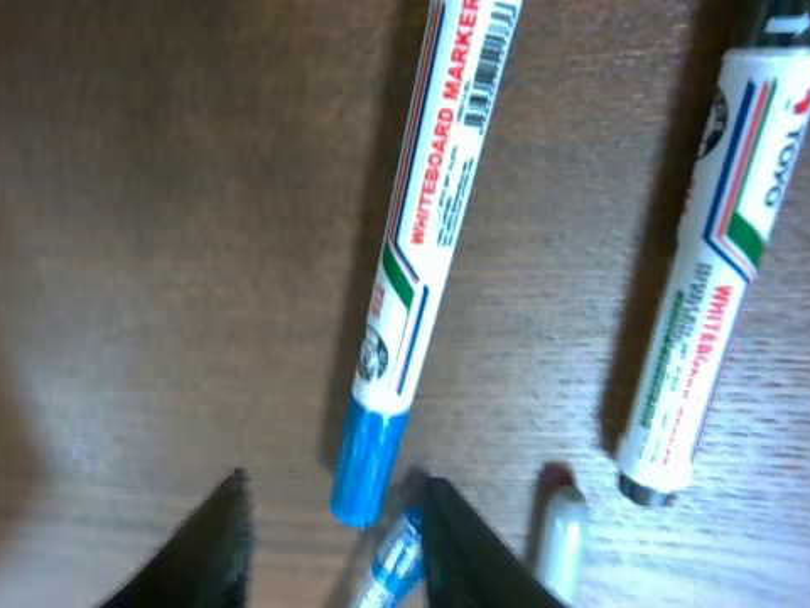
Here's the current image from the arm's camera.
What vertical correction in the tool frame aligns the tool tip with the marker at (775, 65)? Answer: The gripper should go 6.9 cm up.
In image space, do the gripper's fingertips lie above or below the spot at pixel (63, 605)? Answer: The gripper's fingertips appear above the spot at pixel (63, 605) in the frame.
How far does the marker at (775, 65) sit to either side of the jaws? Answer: Approximately 7.4 cm to the right.
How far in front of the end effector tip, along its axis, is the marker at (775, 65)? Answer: Around 2.9 cm forward.
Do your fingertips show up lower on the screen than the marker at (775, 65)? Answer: Yes.
